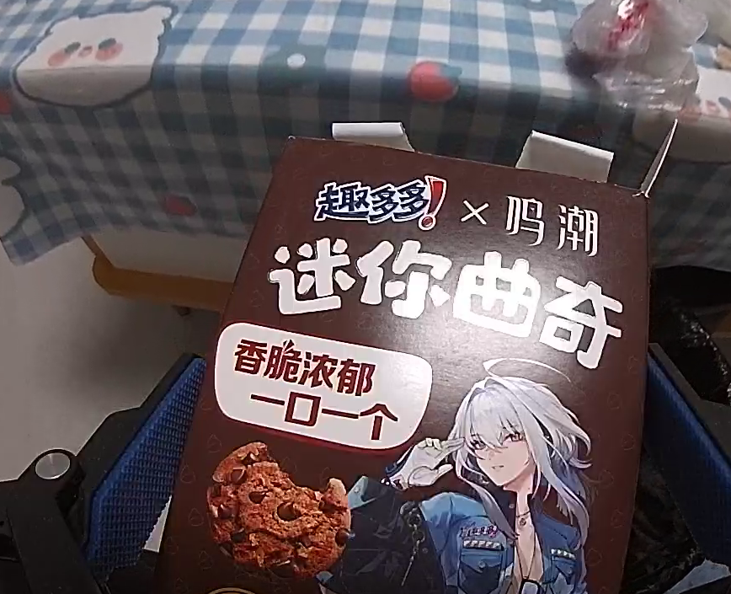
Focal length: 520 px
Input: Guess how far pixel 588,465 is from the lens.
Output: 89 mm
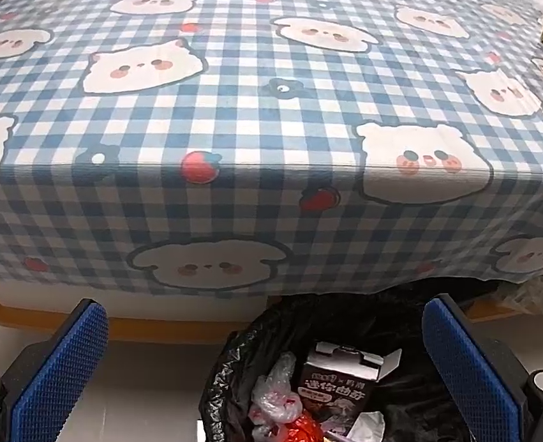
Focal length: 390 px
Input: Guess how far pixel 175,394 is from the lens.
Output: 572 mm
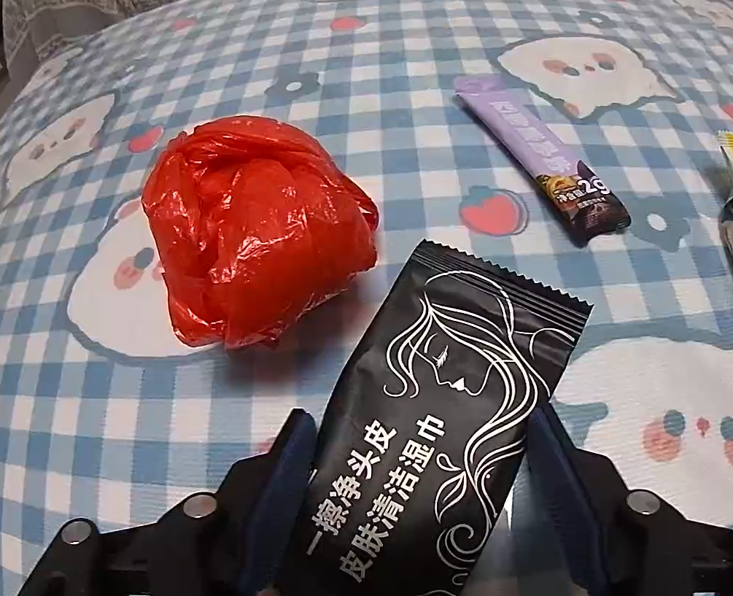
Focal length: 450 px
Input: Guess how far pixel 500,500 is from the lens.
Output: 110 mm
